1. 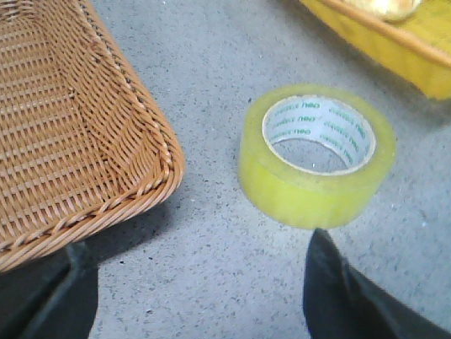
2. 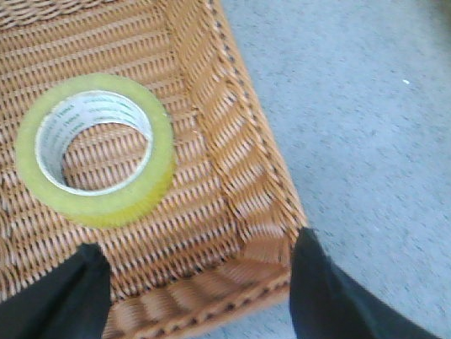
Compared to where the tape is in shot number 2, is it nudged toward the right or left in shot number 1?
right
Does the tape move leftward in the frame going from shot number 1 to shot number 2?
yes
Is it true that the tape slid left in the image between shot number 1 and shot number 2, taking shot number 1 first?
yes
